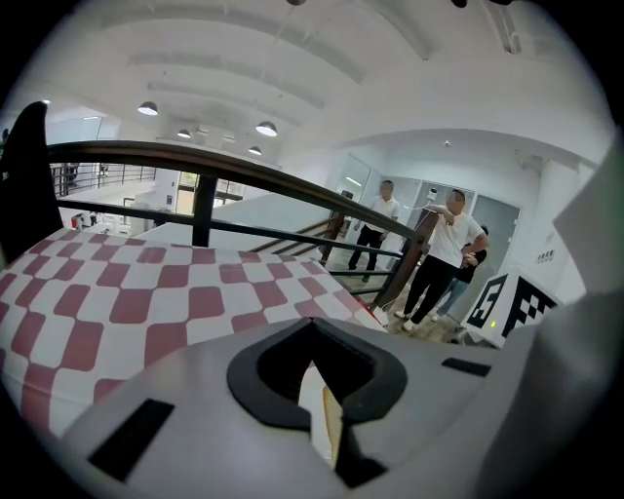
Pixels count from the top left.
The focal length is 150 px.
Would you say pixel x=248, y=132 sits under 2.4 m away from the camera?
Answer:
no
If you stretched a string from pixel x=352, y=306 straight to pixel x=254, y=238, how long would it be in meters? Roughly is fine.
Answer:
1.7 m
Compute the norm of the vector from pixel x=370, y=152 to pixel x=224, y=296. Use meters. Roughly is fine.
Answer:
4.0 m
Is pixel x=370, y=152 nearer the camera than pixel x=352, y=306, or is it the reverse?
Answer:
pixel x=352, y=306
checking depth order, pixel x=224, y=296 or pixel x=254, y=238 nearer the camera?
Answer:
pixel x=224, y=296
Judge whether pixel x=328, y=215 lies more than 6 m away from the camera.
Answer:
no
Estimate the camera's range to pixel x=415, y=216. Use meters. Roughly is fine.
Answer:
2.8 m
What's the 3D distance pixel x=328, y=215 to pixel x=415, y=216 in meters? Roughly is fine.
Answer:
2.0 m
